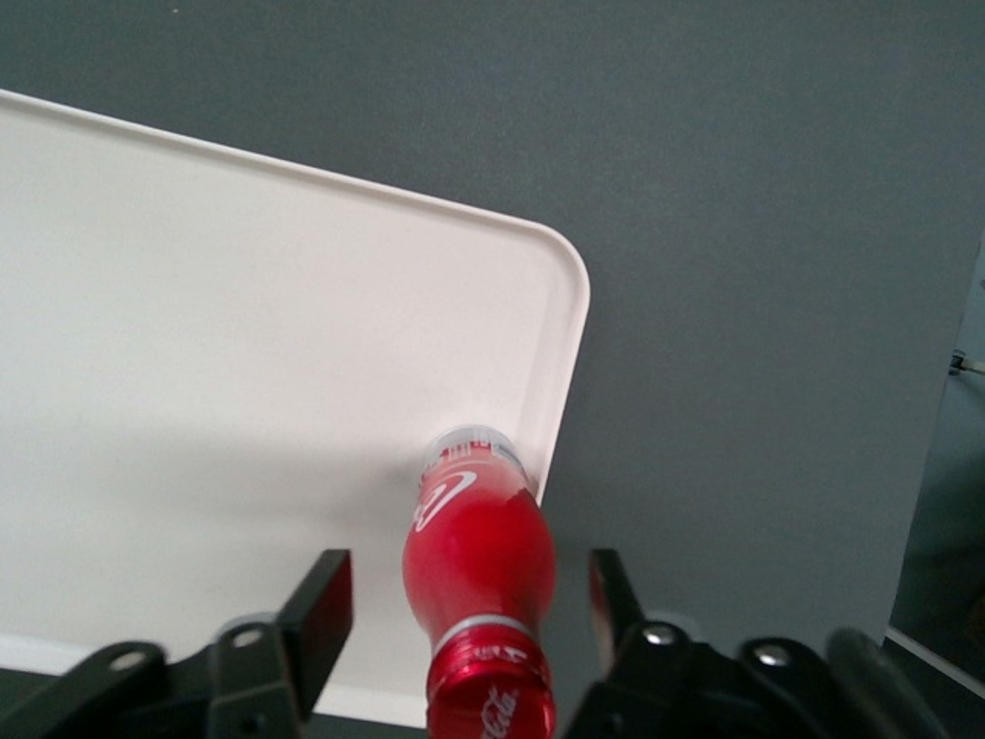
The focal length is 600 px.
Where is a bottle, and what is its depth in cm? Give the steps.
Pixel: (480, 547)
Edges: (405, 582), (553, 582)
Apparent size = 553 - 405 = 148 px
Real size ≈ 4.4 cm
Distance from the camera = focal length × real size / apparent size = 600 × 4.4 / 148 = 17.8 cm
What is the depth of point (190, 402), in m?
0.279
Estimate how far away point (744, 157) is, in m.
0.296
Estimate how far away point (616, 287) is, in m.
0.296
